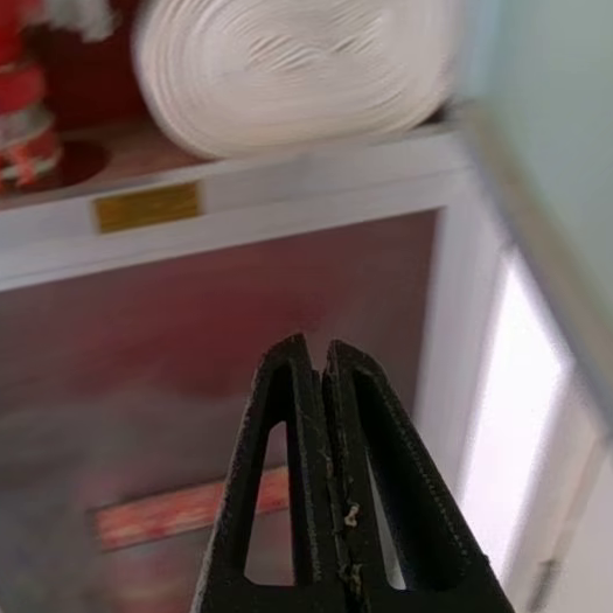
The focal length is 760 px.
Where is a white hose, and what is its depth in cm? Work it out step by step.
Position in the image: (294, 49)
Edge pixels: (136, 58), (452, 58)
Size in pixels = 452 − 136 = 316 px
True size ≈ 26.6 cm
Distance from the camera = focal length × true size / size in pixels = 760 × 26.6 / 316 = 64.0 cm
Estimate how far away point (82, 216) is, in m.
0.65
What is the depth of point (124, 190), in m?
0.64
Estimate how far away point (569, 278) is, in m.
0.46
